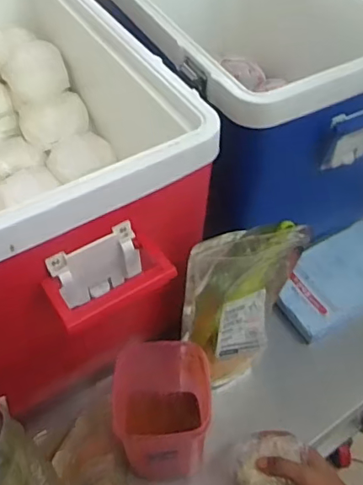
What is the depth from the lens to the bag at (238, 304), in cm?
62.7
